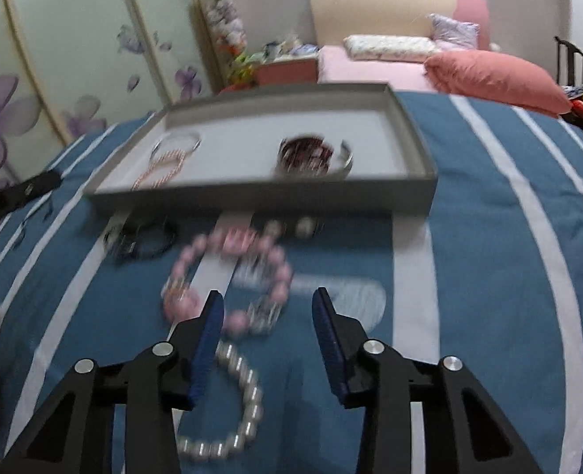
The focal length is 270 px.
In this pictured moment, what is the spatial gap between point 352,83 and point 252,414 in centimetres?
35.2

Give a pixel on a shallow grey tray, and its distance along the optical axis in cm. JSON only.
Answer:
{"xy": [269, 195], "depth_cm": 19.0}

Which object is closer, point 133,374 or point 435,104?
point 133,374

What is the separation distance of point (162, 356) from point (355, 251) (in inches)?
5.34

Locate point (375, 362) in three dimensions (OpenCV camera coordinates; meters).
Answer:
(0.025, 0.037, 0.072)

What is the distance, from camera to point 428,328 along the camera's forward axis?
0.438ft

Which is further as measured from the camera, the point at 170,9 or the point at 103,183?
the point at 170,9

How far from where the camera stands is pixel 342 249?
0.178 metres

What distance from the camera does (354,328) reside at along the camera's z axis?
91mm

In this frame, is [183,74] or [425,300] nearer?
[425,300]

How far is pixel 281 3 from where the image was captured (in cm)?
152.6

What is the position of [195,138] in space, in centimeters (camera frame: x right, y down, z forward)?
(-12.3, -12.7, 31.9)

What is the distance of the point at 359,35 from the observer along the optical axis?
1564 mm

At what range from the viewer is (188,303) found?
6.09 inches

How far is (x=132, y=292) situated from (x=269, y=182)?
5.13 inches

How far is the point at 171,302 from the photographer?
155 millimetres

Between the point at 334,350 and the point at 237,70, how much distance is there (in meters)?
2.211

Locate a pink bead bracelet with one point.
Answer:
(225, 281)

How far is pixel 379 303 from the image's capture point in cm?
14.9
